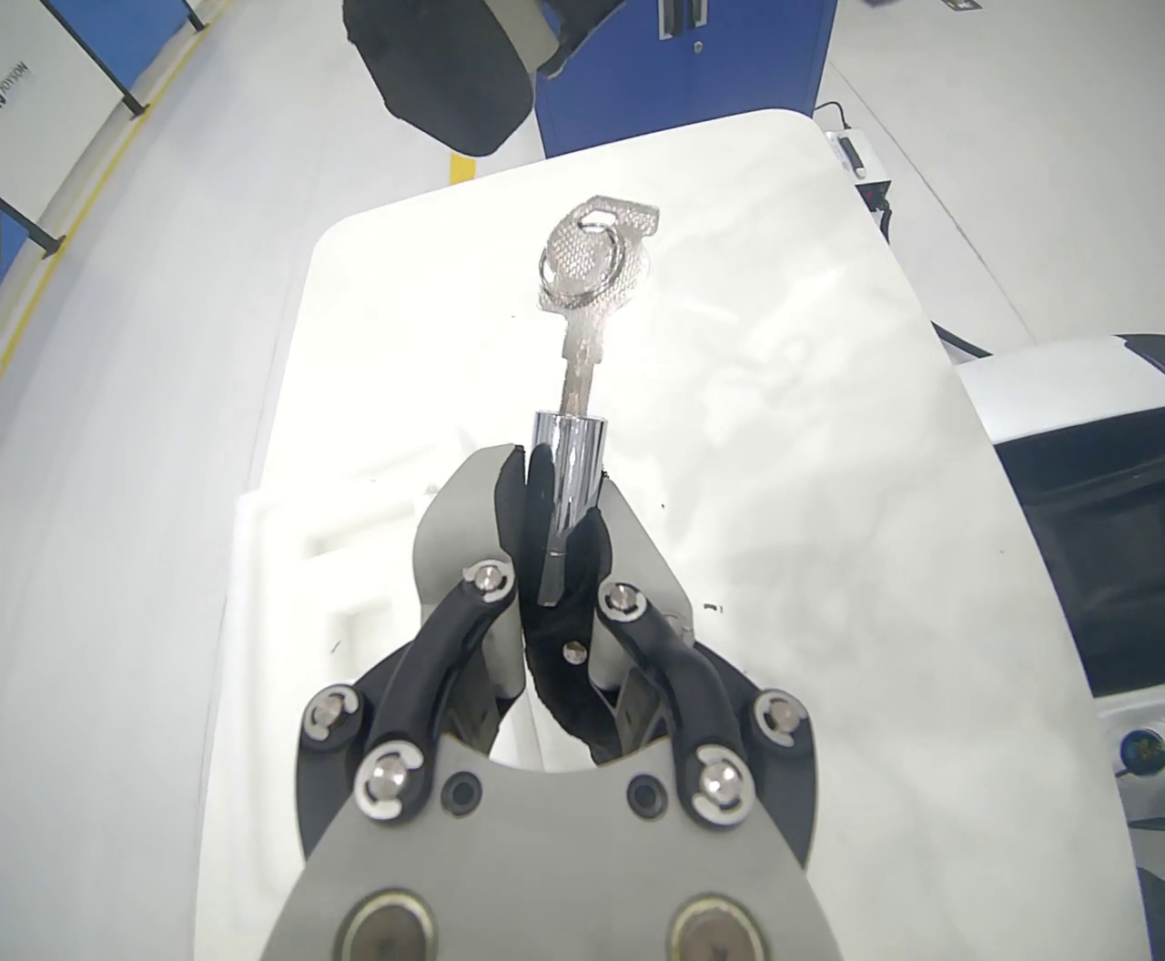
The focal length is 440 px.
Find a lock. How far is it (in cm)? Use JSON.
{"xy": [572, 455], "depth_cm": 10.5}
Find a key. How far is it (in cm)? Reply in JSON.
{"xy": [592, 264], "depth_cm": 10.1}
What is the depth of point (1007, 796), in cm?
21.6
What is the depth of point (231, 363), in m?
1.44
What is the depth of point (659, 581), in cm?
9.3
